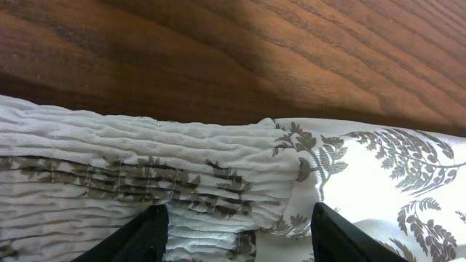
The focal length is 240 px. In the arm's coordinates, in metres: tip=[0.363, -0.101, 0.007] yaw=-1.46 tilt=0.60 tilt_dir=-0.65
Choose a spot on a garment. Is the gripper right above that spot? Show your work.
Garment: at (238, 178)
Spot straight below the gripper: (232, 215)
Offset right in the picture ≈ 0.001 m
Offset up in the picture ≈ 0.016 m
Picture right, in the arm's axes = (cos(yaw), sin(yaw)) = (cos(-1.46), sin(-1.46)) = (0.111, -0.994)
Picture up, in the arm's axes = (-sin(yaw), cos(yaw)) = (0.994, 0.111)
Move = offset right × picture right + offset up × picture up = 0.001 × (0.111, -0.994) + 0.016 × (0.994, 0.111) = (0.016, 0.001) m
Goal = tip + move = (0.363, -0.101) + (0.016, 0.001) = (0.379, -0.100) m
Distance to move = √(0.016² + 0.001²) = 0.016 m
Lined up (within 0.02 m)? 0.016 < 0.02, so yes
